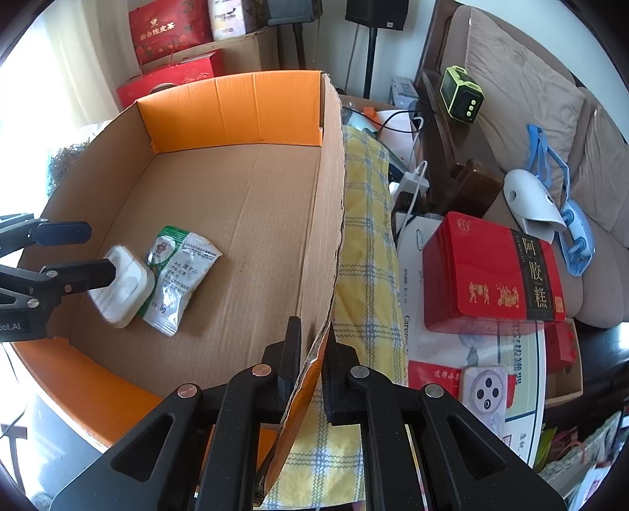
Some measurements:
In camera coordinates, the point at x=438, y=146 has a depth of 0.387 meters.
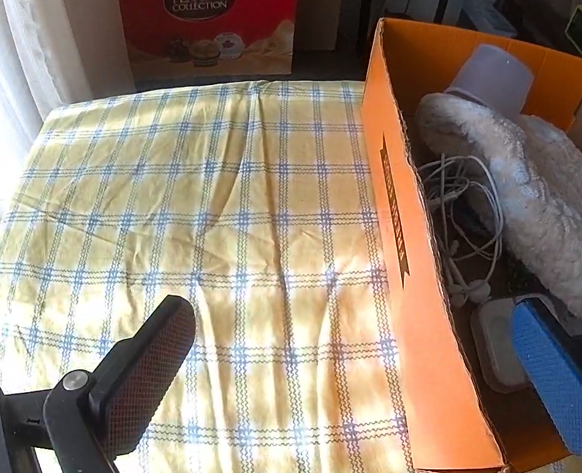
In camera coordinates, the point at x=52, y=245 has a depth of 0.247 meters.
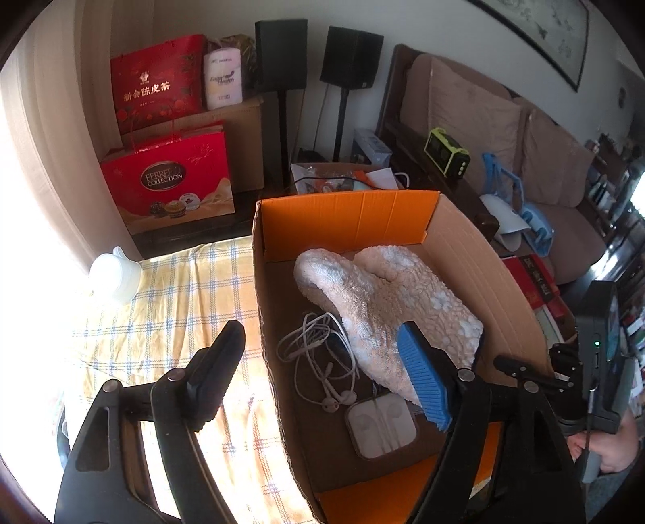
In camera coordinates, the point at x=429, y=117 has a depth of 0.737 meters.
